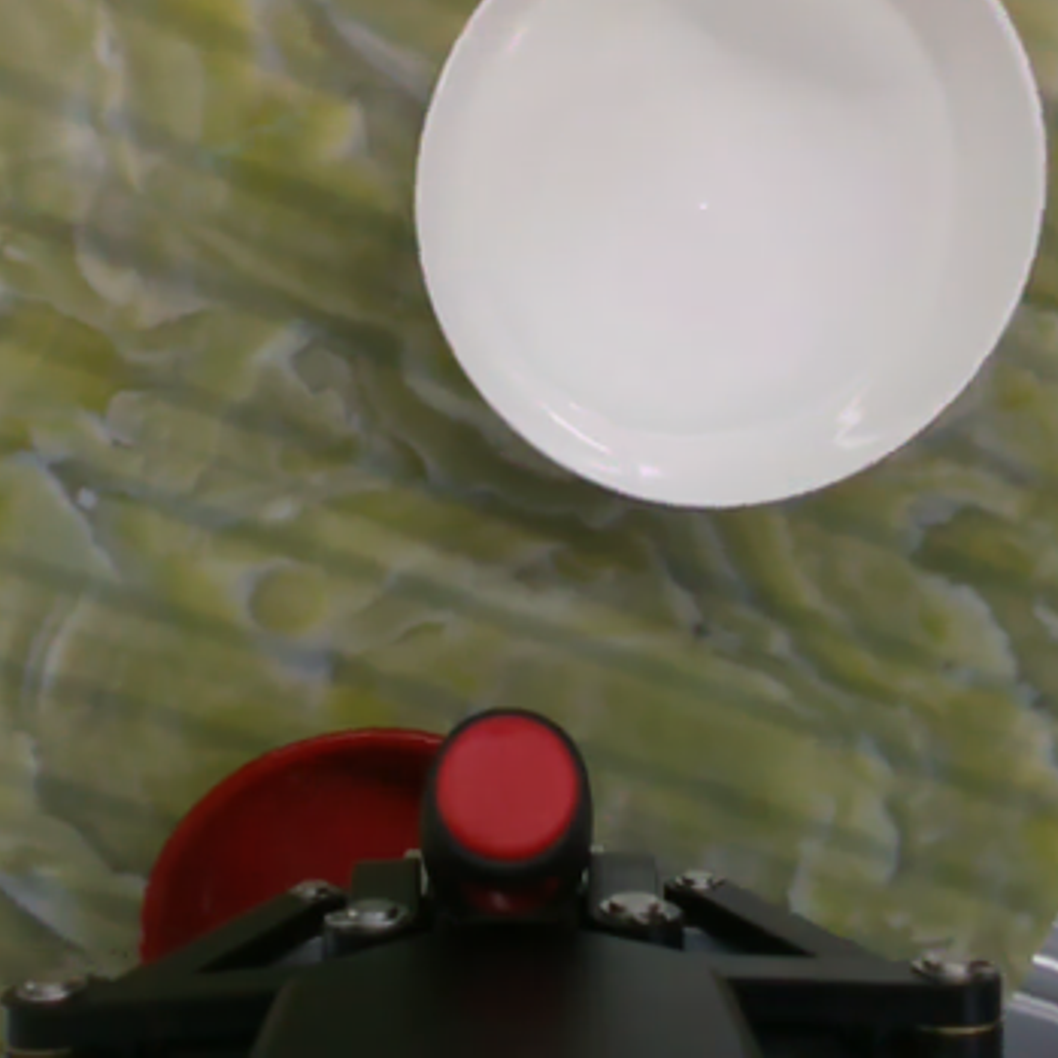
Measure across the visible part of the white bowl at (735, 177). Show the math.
Real size ≈ 18.1 cm
Edges: (419, 236), (1035, 236)
Size in pixels = 1035 - 419 = 616 px
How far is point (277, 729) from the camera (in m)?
0.515
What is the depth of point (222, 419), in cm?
48.3
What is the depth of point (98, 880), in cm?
52.6
